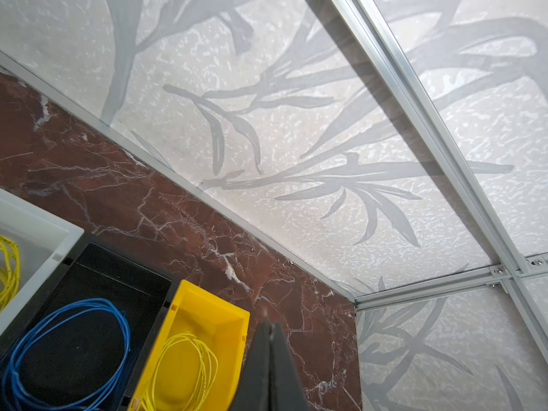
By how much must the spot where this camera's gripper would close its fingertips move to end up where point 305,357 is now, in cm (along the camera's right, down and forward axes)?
(6.9, 25.4, 40.3)

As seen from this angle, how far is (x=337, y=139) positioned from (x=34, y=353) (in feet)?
1.529

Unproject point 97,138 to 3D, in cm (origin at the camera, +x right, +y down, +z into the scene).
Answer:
(-29.8, -10.6, 38.1)

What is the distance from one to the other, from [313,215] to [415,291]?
1.261ft

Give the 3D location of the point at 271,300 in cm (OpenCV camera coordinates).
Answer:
(-0.6, 19.1, 49.8)

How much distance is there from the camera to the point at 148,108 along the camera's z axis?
393mm

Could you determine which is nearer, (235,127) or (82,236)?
(82,236)

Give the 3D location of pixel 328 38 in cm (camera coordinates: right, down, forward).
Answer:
(7.0, -19.9, 29.4)

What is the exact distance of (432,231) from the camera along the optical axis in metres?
0.515

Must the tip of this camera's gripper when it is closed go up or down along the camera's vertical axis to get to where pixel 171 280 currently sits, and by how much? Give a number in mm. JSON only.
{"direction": "down", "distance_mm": 40}

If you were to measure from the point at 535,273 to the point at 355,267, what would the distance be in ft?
1.180

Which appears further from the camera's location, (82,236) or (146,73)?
(146,73)

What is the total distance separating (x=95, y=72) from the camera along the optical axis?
0.360m

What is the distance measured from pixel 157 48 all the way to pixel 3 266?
313 mm

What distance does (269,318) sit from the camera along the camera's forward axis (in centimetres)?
47.4

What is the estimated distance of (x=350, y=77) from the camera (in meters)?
0.323

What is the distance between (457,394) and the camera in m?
0.508

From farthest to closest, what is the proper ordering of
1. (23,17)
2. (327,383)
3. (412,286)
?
1. (412,286)
2. (327,383)
3. (23,17)

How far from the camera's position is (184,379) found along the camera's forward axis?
0.324 metres

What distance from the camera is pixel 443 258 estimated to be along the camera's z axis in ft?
1.880

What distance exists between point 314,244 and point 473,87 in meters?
0.409

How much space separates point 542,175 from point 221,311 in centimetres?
55.0

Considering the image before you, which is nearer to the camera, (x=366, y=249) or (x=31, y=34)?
(x=31, y=34)

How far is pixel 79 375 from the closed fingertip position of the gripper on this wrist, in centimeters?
30.1

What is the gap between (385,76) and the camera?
279mm

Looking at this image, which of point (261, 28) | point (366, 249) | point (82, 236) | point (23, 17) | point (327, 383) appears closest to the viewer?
point (82, 236)

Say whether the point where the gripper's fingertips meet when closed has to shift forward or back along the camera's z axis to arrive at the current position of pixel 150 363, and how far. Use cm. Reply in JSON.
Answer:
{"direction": "forward", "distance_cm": 15.0}
